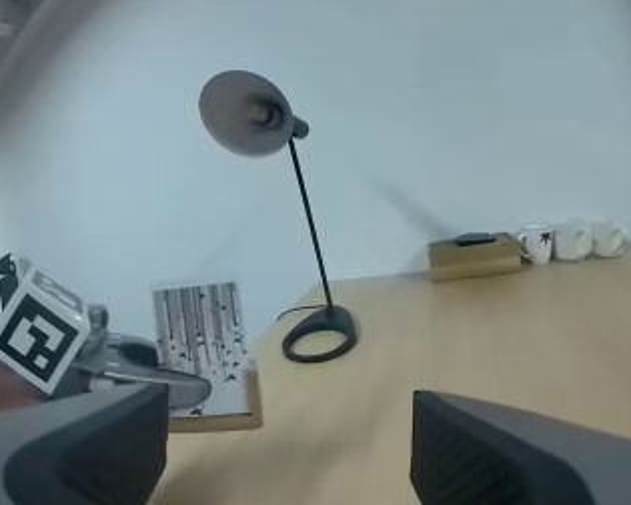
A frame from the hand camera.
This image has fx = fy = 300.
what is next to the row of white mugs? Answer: a brown box with a dark object on top is next to the mugs.
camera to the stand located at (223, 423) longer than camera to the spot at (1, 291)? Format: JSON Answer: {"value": false}
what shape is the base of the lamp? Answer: the lamp's base is a rounded ring with an open middle.
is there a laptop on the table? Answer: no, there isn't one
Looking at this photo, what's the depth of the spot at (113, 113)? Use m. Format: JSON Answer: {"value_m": 1.154}
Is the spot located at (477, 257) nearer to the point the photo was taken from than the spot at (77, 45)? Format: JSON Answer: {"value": true}
